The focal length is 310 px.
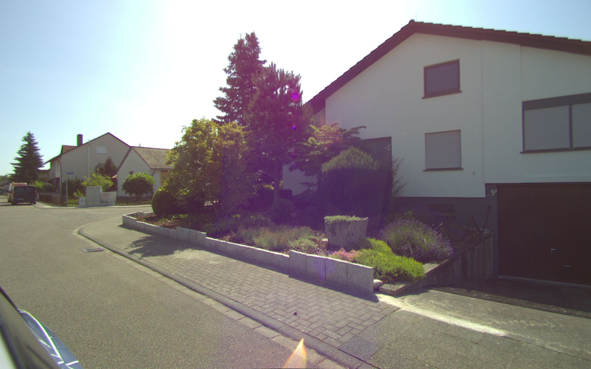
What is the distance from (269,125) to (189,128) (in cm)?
328

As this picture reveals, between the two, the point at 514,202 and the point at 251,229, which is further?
the point at 514,202

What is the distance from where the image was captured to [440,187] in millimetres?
11486

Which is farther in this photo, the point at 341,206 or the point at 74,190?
the point at 74,190

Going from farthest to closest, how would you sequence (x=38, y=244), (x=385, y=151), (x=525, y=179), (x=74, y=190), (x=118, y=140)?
(x=118, y=140), (x=74, y=190), (x=385, y=151), (x=525, y=179), (x=38, y=244)

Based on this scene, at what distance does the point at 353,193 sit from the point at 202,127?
215 inches

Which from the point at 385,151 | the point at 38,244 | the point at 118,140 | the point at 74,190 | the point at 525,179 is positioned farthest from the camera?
the point at 118,140

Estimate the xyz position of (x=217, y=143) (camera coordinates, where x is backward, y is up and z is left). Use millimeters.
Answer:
(-11315, 1424, 2703)

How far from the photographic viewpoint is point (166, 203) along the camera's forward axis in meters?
12.3

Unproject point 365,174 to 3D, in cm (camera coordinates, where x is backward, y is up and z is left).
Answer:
(-867, 24, -211)

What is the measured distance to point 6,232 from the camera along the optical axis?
1100 cm

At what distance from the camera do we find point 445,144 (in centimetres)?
1147

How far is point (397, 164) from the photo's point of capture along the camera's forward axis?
12.4 m

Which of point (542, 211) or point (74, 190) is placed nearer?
point (542, 211)

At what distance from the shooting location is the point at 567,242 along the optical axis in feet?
31.9

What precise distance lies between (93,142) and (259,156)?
154ft

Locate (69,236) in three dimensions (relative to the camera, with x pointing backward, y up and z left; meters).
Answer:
(-10.35, -1.72, 7.48)

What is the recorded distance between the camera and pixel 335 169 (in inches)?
332

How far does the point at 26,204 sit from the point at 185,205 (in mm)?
30715

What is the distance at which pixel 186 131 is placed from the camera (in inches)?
419

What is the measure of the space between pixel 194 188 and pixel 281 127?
166 inches

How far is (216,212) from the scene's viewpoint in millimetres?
12643

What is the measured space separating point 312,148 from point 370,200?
3311 mm
